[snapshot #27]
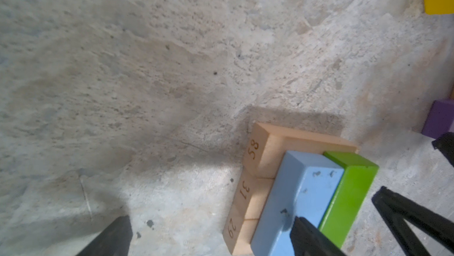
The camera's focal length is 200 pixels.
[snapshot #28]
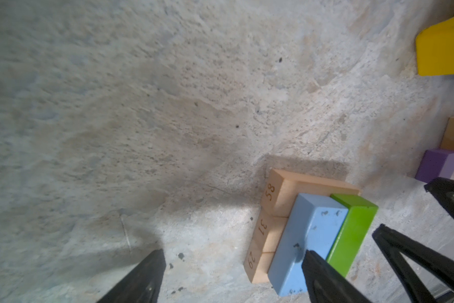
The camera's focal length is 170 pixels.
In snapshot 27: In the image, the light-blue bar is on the right.
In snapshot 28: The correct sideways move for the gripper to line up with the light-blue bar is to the right.
